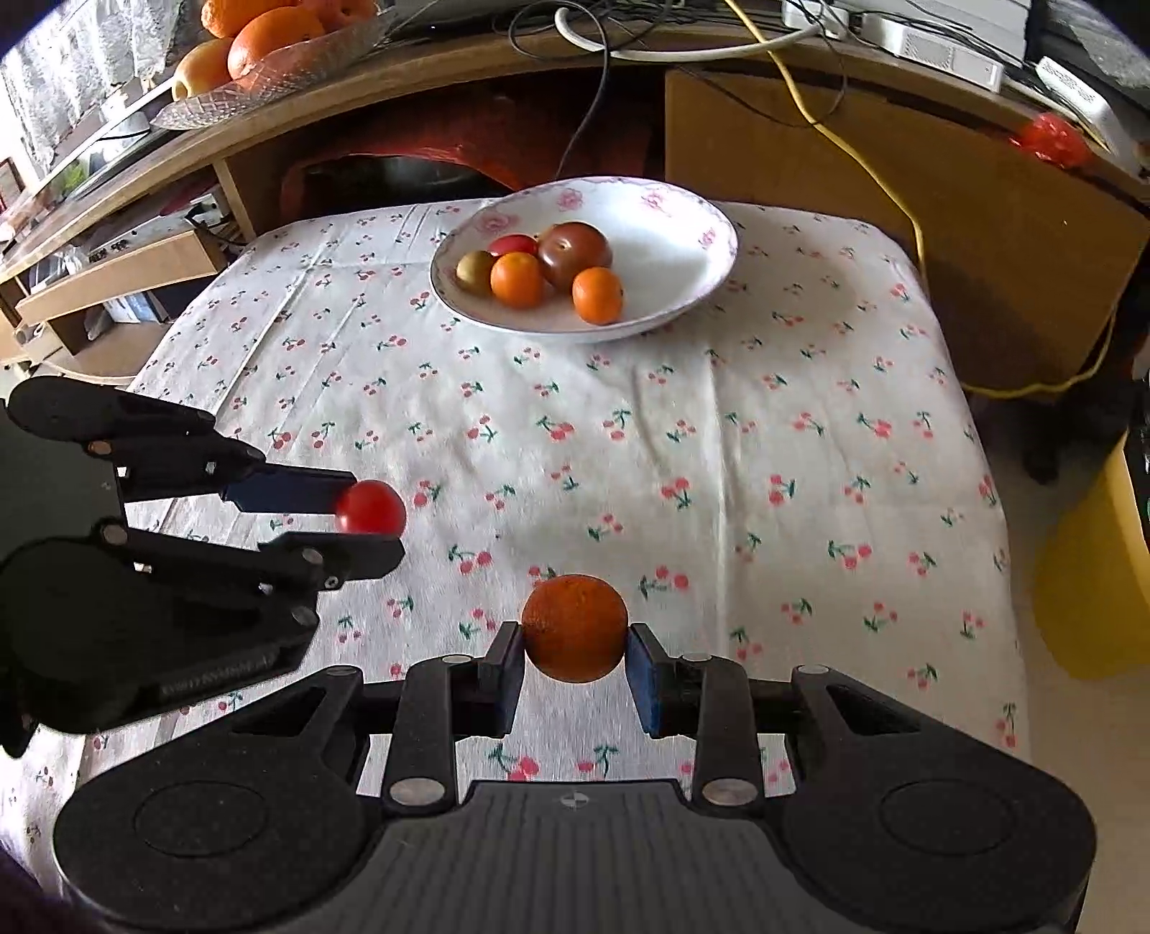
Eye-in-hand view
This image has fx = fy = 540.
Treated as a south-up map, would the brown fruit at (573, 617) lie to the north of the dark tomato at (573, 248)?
yes
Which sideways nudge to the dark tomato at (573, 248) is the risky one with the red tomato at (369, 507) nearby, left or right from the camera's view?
left
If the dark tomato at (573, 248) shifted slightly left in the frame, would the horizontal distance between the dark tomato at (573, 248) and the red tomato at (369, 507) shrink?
yes
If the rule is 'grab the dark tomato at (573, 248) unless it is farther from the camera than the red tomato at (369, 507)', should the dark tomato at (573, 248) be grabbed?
no
